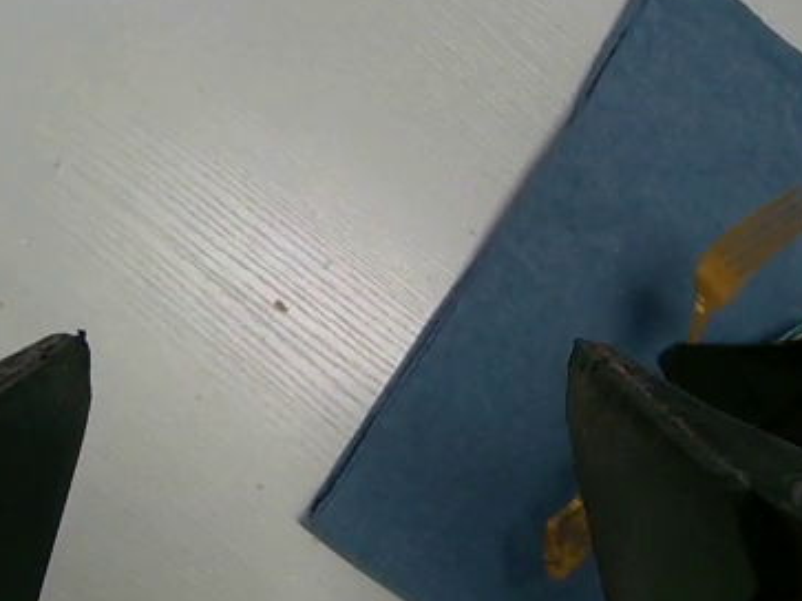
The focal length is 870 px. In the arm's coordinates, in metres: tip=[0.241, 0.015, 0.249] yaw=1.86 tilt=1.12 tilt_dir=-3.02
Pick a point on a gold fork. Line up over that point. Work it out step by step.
Gold fork: pixel (752, 241)
Going straight down, the gripper lands at: (169, 406)
Offset right in the image ≈ 0.287 m
Offset up in the image ≈ 0.086 m
Image right, in the arm's axes = (cos(yaw), sin(yaw)) = (cos(1.86), sin(1.86)) = (-0.285, 0.958)
Image up, in the arm's axes = (-sin(yaw), cos(yaw)) = (-0.958, -0.285)
Move = offset right × image right + offset up × image up = 0.287 × (-0.285, 0.958) + 0.086 × (-0.958, -0.285) = (-0.164, 0.250) m
Target = tip + move = (0.241, 0.015) + (-0.164, 0.250) = (0.077, 0.265) m
Length of the move = √((-0.164)² + 0.250²) = 0.299 m
Lined up already (within 0.02 m)? 0.299 ≥ 0.02, so no
